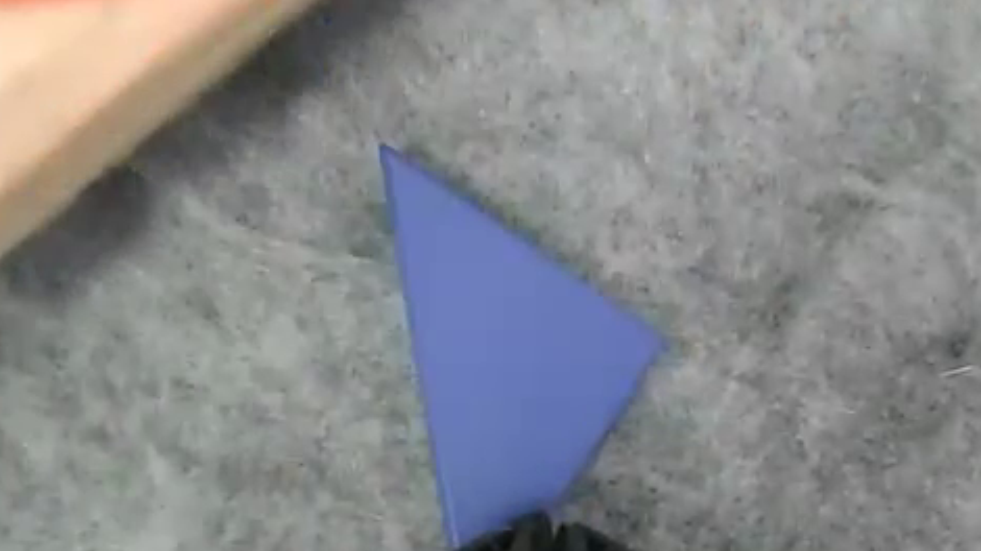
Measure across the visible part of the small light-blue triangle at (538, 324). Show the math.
Actual span ≈ 3.1 cm
Endpoints: (414, 347), (628, 309)
Span in pixels = sqrt((628 - 414)^2 + (347 - 309)^2) = 217 px
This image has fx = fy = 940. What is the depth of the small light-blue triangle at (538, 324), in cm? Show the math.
Depth = focal length * actual span / span in pixels = 940 * 3.1 / 217 = 13.4 cm
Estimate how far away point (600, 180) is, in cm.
14.2
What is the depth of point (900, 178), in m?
0.150
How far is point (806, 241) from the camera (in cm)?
14.7
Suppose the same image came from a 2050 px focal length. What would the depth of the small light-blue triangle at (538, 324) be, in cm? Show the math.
Depth = focal length * actual span / span in pixels = 2050 * 3.1 / 217 = 29.3 cm
